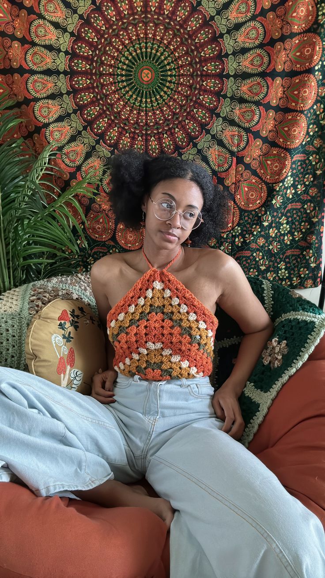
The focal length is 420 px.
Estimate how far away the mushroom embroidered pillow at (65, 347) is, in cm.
145.2
